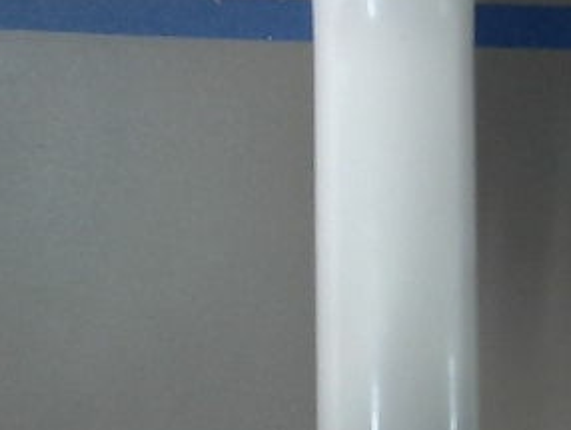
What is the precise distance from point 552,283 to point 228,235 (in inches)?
3.25

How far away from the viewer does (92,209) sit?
22.9 cm

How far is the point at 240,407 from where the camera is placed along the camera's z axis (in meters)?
0.25

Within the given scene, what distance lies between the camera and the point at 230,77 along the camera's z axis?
0.710 feet

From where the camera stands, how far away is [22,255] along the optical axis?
0.23 meters

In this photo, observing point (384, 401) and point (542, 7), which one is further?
point (542, 7)

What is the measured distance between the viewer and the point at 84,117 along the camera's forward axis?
0.726 feet

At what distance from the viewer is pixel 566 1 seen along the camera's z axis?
0.21 meters

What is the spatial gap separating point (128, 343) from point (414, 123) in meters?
0.14

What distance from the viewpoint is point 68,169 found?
226 mm

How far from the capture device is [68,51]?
216 millimetres

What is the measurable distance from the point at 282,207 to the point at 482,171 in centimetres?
4.9

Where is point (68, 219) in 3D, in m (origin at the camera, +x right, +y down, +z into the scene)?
(-0.053, 0.001, 0.231)

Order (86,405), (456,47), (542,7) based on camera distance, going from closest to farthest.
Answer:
(456,47), (542,7), (86,405)

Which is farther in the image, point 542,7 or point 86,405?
point 86,405

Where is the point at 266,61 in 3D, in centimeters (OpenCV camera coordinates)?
(-0.4, -3.6, 21.5)

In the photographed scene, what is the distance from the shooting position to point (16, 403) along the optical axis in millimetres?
249

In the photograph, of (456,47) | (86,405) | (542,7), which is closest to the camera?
(456,47)

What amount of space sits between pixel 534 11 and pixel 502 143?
32 millimetres

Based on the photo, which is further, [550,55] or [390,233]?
[550,55]

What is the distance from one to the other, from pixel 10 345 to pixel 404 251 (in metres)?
0.15

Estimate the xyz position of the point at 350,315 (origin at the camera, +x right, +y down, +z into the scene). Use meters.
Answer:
(0.009, 0.014, 0.128)

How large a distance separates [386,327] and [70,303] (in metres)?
0.13
